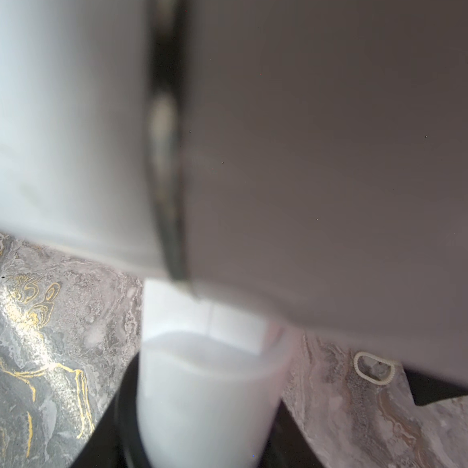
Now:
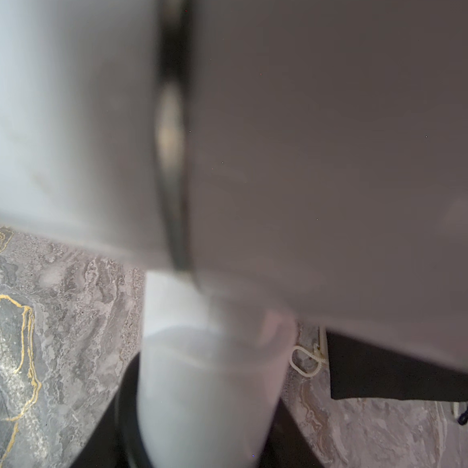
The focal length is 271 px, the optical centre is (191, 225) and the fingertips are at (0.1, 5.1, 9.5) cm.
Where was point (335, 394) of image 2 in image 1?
[420, 399]
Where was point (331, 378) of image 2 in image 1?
[410, 382]
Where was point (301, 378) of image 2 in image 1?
[375, 388]
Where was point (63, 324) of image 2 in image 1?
[113, 380]
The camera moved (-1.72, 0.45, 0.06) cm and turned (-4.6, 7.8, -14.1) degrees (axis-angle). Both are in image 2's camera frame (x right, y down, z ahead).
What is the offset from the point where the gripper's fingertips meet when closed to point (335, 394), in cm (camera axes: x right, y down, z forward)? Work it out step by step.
In image 1: (420, 399)
Lens distortion: small, but non-square pixels can throw off triangulation
Depth by eye ≈ 27.3 cm
Right of the camera ≈ 14.4 cm
Down from the camera ≈ 15.9 cm
Offset = (right, down, depth) − fingertips = (14.4, 15.9, 27.3) − (0.1, 5.1, 9.5) = (14.3, 10.8, 17.8) cm
Would the fingertips close on that exact spot? no
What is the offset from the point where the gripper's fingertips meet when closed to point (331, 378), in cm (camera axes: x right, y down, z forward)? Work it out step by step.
In image 1: (410, 382)
Lens distortion: small, but non-square pixels can throw off triangulation
Depth by eye ≈ 27.6 cm
Right of the camera ≈ 14.2 cm
Down from the camera ≈ 14.6 cm
Offset = (right, down, depth) − fingertips = (14.2, 14.6, 27.6) − (0.1, 5.1, 9.5) = (14.1, 9.5, 18.1) cm
Would the fingertips close on that exact spot? no
